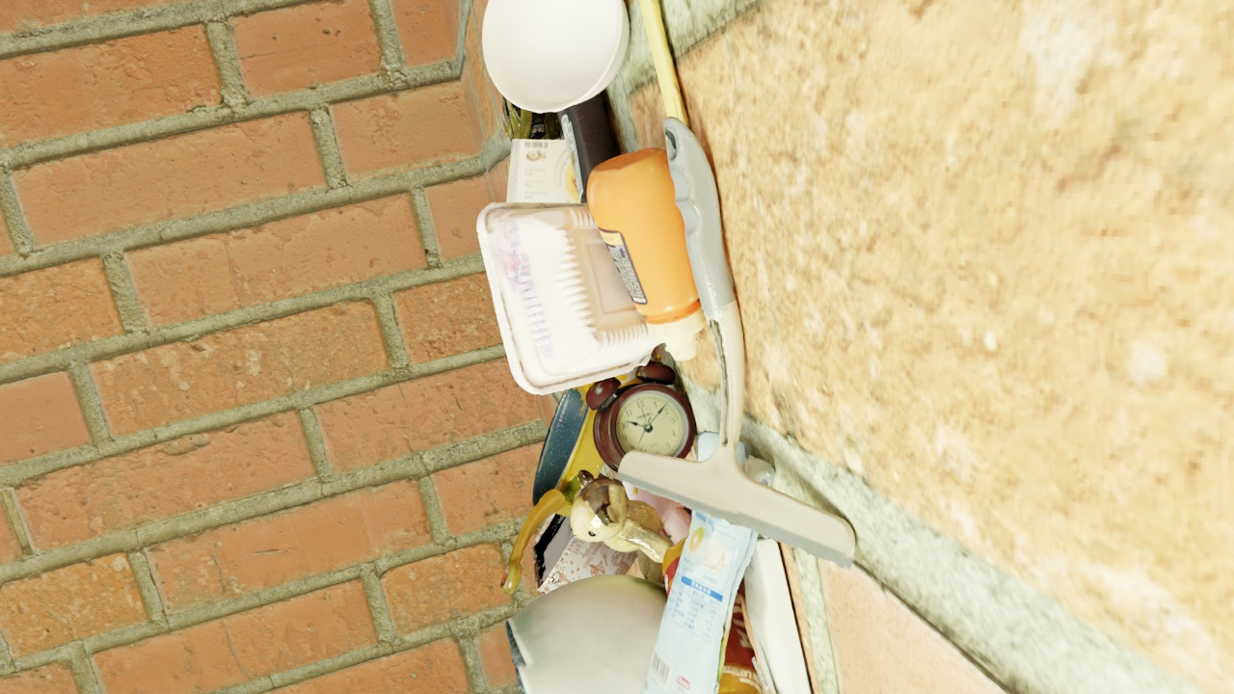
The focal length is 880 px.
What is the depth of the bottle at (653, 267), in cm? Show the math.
Edges: (625, 154), (677, 361)
Actual size ≈ 14.7 cm
Size in pixels = sqrt((677 - 625)^2 + (361 - 154)^2) = 213 px
Distance = focal length * actual size / size in pixels = 880 * 14.7 / 213 = 60.7 cm
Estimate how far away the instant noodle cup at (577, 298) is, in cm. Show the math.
Edges: (540, 203), (588, 384)
Actual size ≈ 13.7 cm
Size in pixels = sqrt((588 - 540)^2 + (384 - 203)^2) = 187 px
Distance = focal length * actual size / size in pixels = 880 * 13.7 / 187 = 64.5 cm
